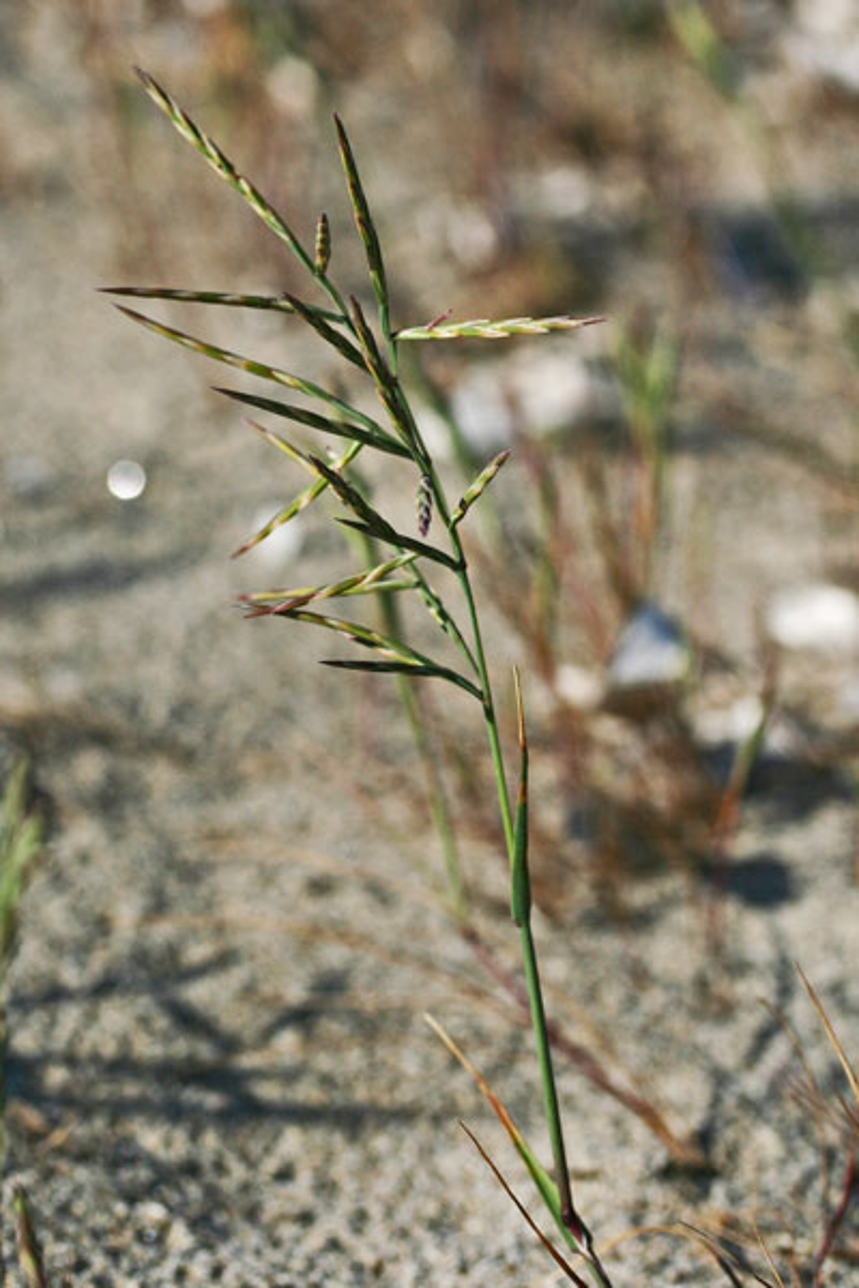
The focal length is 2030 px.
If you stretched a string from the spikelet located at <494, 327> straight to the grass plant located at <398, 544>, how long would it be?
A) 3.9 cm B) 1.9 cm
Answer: B) 1.9 cm
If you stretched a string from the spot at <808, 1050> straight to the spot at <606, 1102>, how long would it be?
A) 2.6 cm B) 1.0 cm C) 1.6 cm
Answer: A) 2.6 cm
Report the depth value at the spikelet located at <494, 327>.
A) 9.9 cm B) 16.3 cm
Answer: B) 16.3 cm
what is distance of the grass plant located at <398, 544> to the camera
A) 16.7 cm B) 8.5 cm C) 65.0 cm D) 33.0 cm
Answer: A) 16.7 cm
